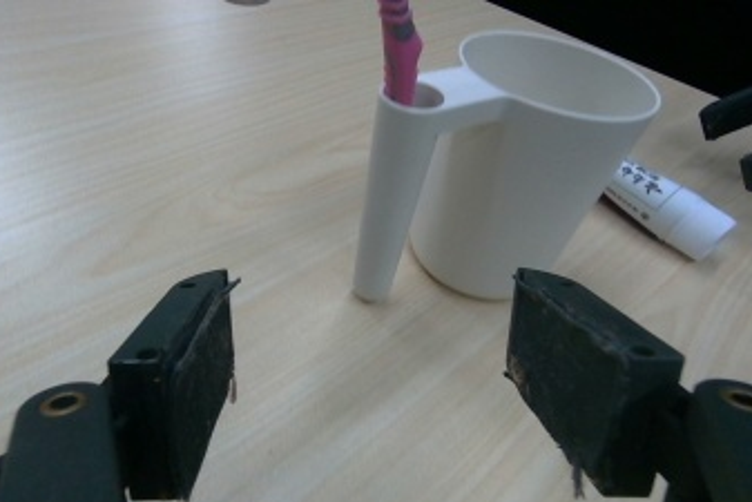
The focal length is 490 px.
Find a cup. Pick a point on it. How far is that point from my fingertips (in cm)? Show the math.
Where the fingertips would meet: at (376, 300), depth: about 11.4 cm
Cup: at (532, 168), depth: about 17.5 cm
Forward = object depth - fingertip depth = 17.5 - 11.4 = 6.1 cm
Right of the fingertips: about 6.2 cm
Down from the fingertips: about -4.4 cm
Total distance = sqrt(forward^2 + right^2 + down^2) = sqrt(6.1^2 + 6.2^2 + (-4.4)^2) = 9.7 cm
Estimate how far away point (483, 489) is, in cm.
17.0
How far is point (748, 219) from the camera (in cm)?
31.3
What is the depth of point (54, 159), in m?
0.266
